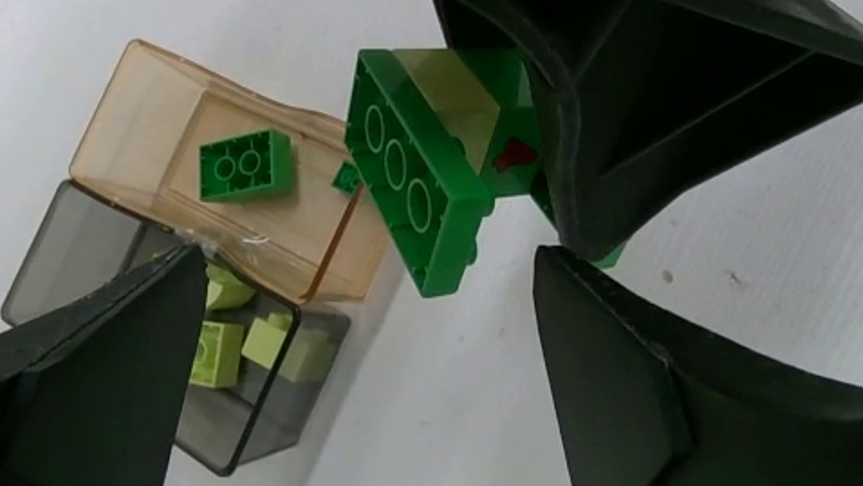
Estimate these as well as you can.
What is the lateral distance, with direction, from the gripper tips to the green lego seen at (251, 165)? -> Left by 6.9 centimeters.
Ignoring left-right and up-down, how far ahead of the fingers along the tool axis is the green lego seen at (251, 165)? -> 16.6 centimeters.
